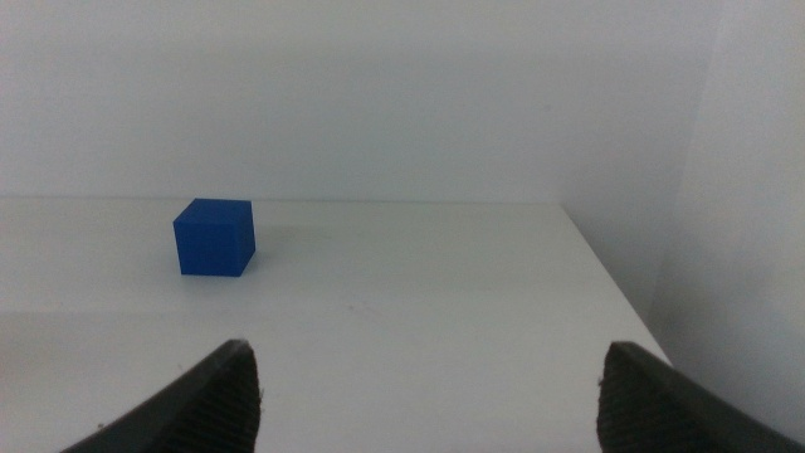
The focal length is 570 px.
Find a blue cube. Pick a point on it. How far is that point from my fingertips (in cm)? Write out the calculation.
Where the fingertips would meet: pixel (429, 382), depth ≈ 11.9 cm
Blue cube: pixel (214, 225), depth ≈ 47.5 cm
Ahead = object depth - fingertip depth = 47.5 - 11.9 = 35.6 cm
Right of the fingertips ≈ -15.7 cm
Down from the fingertips ≈ -3.5 cm
Straight-line distance = √(ahead² + right² + down²) = √(35.6² + (-15.7)² + (-3.5)²) = 39.1 cm
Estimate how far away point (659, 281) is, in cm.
70.9
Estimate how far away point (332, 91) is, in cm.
61.0
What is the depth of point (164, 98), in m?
0.61
